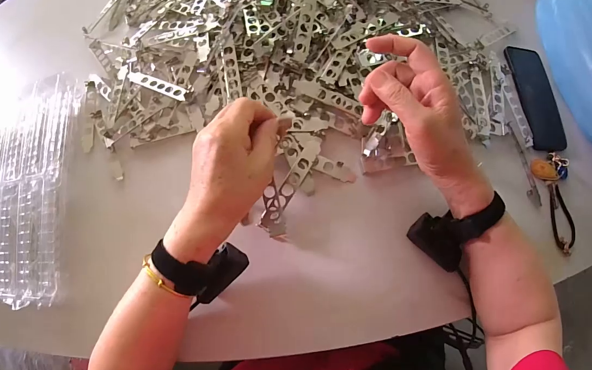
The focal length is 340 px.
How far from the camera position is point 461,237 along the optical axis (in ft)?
1.05

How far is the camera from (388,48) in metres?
0.29

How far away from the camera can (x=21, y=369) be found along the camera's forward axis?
0.49 m

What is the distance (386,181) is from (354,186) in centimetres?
4.2

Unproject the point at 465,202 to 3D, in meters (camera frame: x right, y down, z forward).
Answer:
(0.170, 0.015, 0.300)

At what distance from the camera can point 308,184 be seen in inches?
15.22

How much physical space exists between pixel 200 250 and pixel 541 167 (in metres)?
0.45

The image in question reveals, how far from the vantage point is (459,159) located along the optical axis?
0.28 m

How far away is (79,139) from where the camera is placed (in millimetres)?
418

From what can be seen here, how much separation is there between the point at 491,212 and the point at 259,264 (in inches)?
10.11

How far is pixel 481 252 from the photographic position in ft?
1.00

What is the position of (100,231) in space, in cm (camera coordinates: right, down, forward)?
(-26.1, 6.3, 39.2)

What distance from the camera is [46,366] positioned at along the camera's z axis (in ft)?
1.62

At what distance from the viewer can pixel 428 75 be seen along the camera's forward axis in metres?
0.28

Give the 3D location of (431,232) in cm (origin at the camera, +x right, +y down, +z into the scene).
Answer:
(14.9, 5.0, 34.1)
